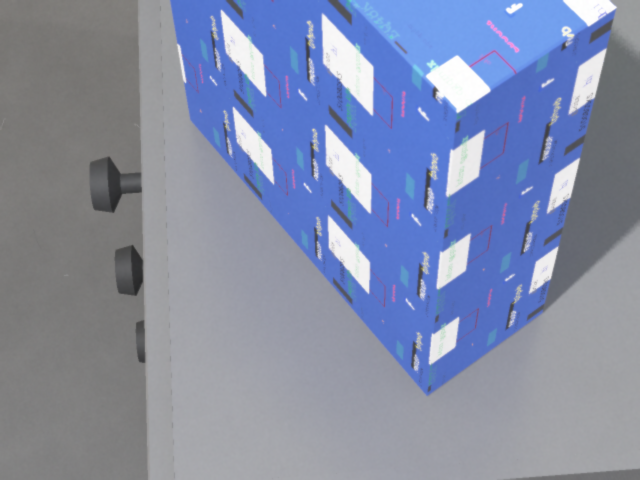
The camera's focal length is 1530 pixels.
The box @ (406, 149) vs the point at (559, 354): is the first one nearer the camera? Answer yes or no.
yes
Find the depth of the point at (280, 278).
26.3 in
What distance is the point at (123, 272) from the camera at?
32.1 in
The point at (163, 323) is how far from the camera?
26.4 in
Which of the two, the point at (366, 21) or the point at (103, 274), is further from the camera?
the point at (103, 274)
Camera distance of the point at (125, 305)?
38.3 in
